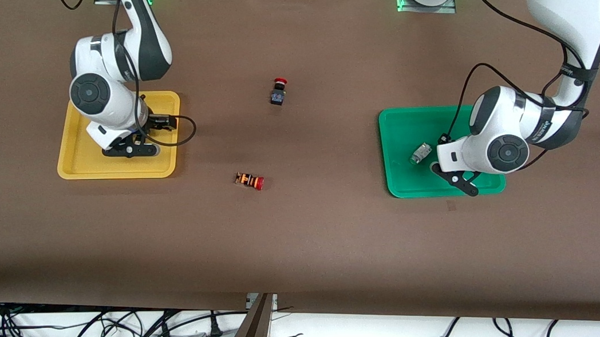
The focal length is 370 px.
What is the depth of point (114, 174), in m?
1.050
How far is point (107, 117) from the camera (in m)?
0.669
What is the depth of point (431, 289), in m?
0.970
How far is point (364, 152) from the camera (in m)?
1.087
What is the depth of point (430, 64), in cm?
117.9
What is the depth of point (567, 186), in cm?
105.9
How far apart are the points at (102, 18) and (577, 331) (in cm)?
163.3
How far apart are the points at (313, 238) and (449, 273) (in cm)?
36.6
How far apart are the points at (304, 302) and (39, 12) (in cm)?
123.4
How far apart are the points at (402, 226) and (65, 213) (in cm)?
92.9
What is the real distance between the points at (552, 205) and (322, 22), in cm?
85.6
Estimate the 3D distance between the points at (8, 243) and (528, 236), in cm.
140.7
